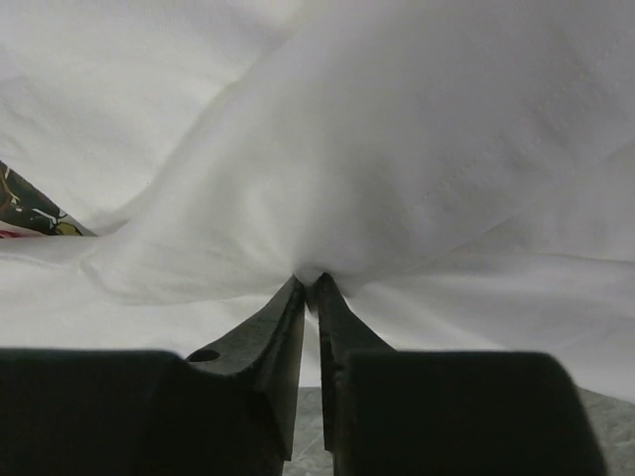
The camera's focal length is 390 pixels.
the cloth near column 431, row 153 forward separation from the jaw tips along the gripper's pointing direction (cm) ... 1.7
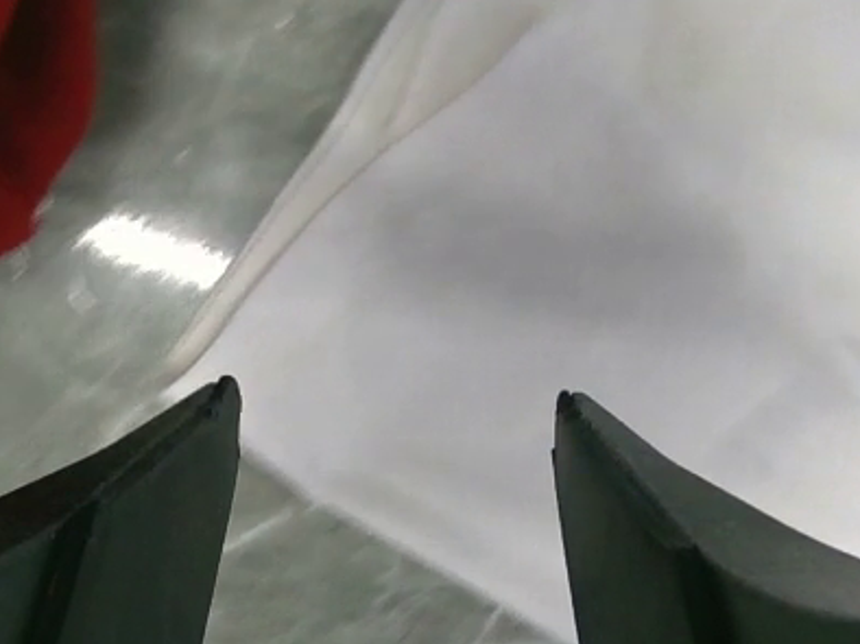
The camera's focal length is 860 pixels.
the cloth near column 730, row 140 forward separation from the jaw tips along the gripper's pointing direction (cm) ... 8.1
